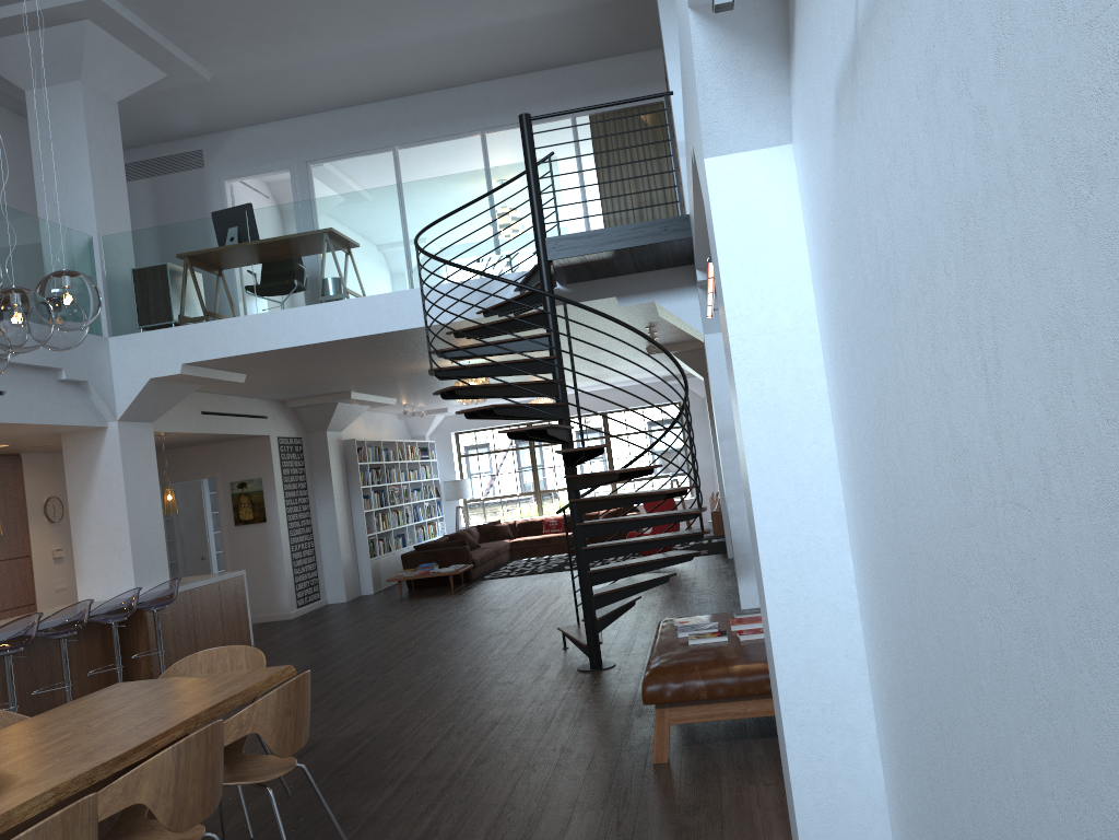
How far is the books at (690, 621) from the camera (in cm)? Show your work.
Endpoints: (674, 622), (709, 618)
Real size ≈ 23.0 cm
Apparent size = √((709 - 674)² + (622 - 618)²) = 35 px
Focal length ≈ 970 px
Depth = focal length · real size / apparent size = 970 · 23.0 / 35 = 637.4 cm
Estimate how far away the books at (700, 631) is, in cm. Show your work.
Endpoints: (676, 631), (719, 628)
Real size ≈ 25.8 cm
Apparent size = √((719 - 676)² + (631 - 628)²) = 43 px
Depth = focal length · real size / apparent size = 970 · 25.8 / 43 = 582.0 cm
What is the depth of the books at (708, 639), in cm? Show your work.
Endpoints: (688, 640), (728, 637)
Real size ≈ 23.2 cm
Apparent size = √((728 - 688)² + (640 - 637)²) = 40 px
Depth = focal length · real size / apparent size = 970 · 23.2 / 40 = 562.6 cm
